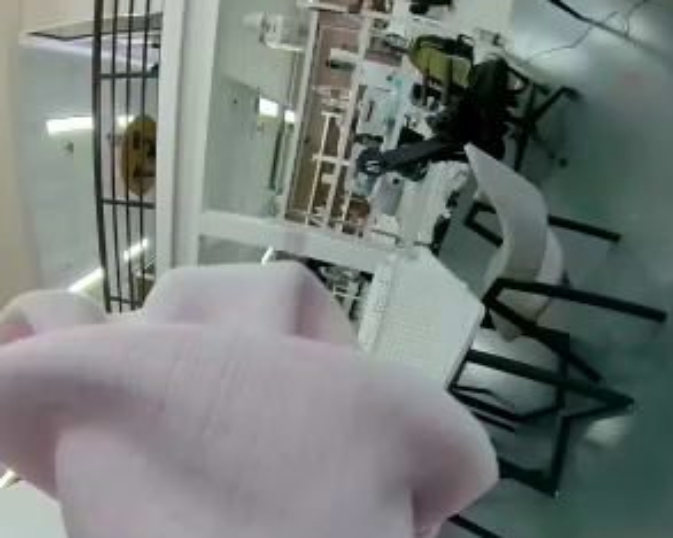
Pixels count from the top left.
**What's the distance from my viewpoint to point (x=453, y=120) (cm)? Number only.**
213.4

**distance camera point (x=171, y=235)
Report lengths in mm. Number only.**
3498

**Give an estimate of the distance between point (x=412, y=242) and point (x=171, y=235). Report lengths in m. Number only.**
2.545

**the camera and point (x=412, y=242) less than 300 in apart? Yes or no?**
yes

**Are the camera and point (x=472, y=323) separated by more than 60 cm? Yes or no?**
yes

